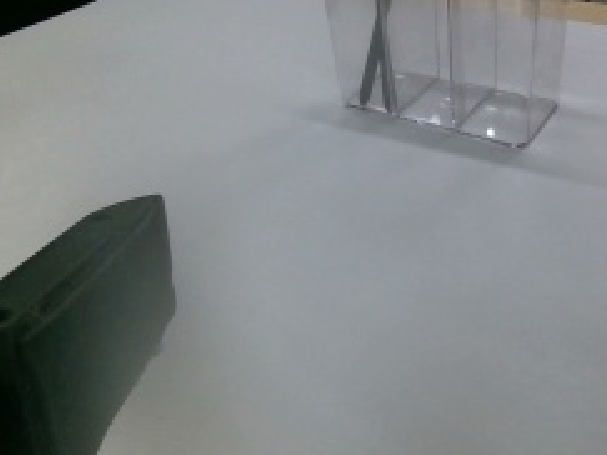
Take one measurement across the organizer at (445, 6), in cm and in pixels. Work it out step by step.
Actual size: about 13.1 cm
Edge pixels: (330, 29), (562, 37)
Size in pixels = sqrt((562 - 330)^2 + (37 - 29)^2) = 232 px
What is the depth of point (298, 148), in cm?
32.0
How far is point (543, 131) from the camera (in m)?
0.305
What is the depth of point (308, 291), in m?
0.229
